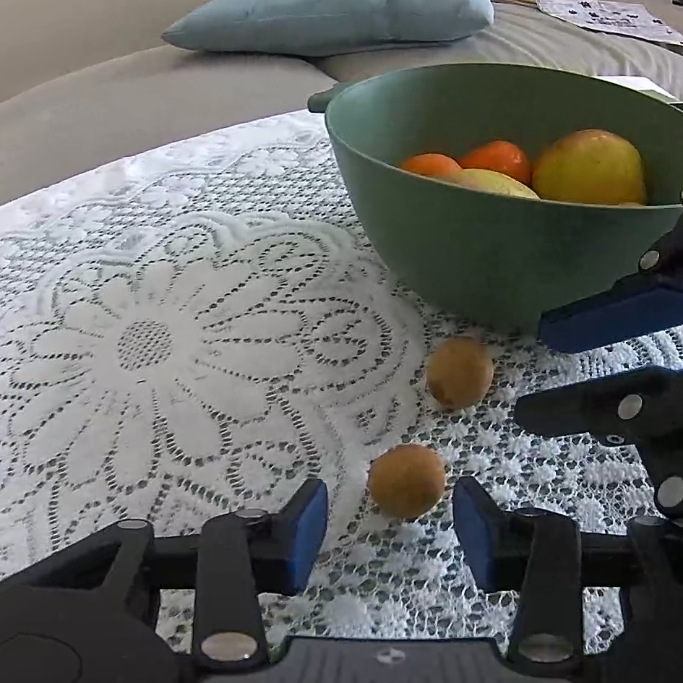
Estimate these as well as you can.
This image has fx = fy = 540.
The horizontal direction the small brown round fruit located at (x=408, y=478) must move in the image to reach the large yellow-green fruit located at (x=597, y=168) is right.
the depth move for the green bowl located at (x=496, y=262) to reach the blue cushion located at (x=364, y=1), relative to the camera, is farther
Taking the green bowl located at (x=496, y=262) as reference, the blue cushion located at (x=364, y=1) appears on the left side in the photo.
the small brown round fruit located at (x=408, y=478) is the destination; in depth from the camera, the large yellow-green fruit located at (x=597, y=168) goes closer
